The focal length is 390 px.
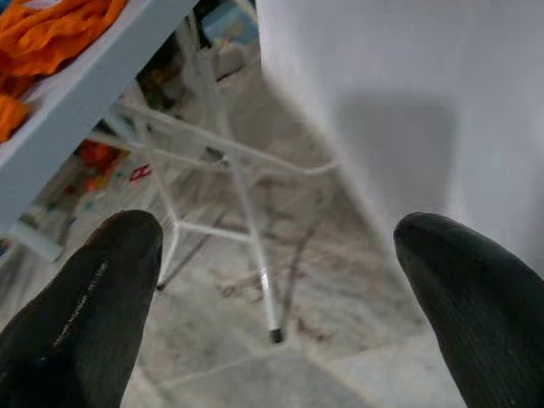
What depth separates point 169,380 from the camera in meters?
1.027

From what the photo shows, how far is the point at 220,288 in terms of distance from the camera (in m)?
1.130

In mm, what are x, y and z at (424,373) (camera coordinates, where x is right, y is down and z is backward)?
(300, 332, -761)

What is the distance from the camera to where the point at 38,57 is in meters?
0.447

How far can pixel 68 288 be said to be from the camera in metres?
0.065

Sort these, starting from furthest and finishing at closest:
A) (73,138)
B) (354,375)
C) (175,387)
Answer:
1. (175,387)
2. (354,375)
3. (73,138)

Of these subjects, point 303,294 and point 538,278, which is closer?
point 538,278

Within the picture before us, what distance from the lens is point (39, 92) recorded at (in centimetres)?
44.1

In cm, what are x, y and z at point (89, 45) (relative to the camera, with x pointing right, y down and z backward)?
(-22.0, -19.2, -46.8)

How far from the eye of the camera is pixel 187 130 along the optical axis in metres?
0.732

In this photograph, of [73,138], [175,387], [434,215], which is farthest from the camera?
[175,387]

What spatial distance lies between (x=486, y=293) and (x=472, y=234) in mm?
17

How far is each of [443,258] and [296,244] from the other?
1.010 m

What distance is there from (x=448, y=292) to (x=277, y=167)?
866 mm

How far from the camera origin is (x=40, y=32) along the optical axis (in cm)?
44.3

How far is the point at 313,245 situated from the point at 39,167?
2.564 feet

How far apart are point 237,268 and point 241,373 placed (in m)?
0.305

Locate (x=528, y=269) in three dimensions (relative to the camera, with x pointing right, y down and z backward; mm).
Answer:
(45, 12, -69)

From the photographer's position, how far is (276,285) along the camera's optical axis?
103.8 cm

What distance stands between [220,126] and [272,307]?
444 millimetres

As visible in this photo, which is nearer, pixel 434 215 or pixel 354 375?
pixel 434 215

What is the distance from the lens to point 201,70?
78.2 cm

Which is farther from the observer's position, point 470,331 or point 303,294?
point 303,294
